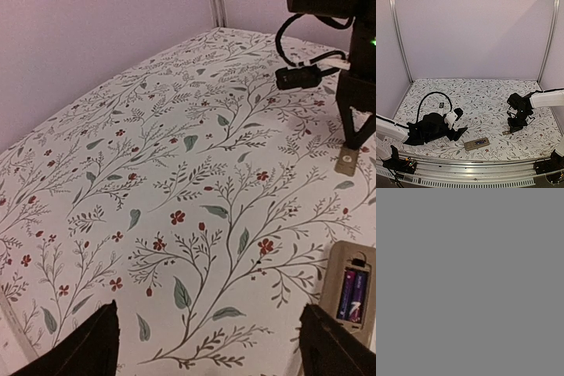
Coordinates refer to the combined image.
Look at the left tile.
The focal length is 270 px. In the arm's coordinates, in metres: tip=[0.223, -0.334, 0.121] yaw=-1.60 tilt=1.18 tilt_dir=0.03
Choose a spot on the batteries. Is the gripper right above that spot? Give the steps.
Batteries: at (353, 292)
Going straight down, the gripper lands at: (229, 351)
Offset right in the picture: about 0.099 m
Offset up in the picture: about 0.032 m
Picture right, in the arm's axes = (cos(yaw), sin(yaw)) = (cos(-1.60), sin(-1.60)) = (-0.029, -1.000)
Picture up, in the arm's axes = (-sin(yaw), cos(yaw)) = (1.000, -0.029)
Move = offset right * picture right + offset up * picture up = 0.099 * (-0.029, -1.000) + 0.032 * (1.000, -0.029) = (0.029, -0.100) m
Goal = tip + move = (0.223, -0.334) + (0.029, -0.100) = (0.252, -0.434) m
Distance to move = sqrt(0.029^2 + (-0.100)^2) = 0.104 m
Lined up (within 0.02 m)? 0.104 >= 0.02, so no
